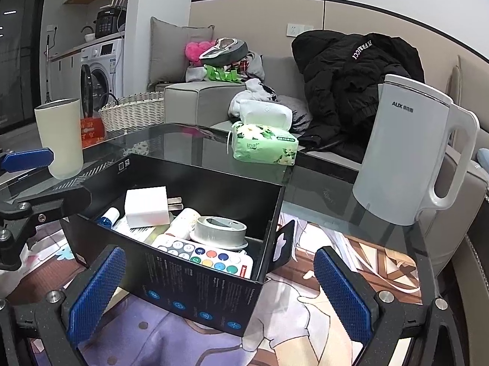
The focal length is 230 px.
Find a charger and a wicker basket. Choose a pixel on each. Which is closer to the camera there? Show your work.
Charger: pixel (148, 206), depth ~ 20.8 cm
Wicker basket: pixel (131, 113), depth ~ 109.1 cm
Compare the depths: 20.8 < 109.1
Closer to the camera: charger
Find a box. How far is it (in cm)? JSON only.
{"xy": [194, 288], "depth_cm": 13.1}
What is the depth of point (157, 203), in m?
0.21
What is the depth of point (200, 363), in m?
0.12
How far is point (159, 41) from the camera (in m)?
1.25
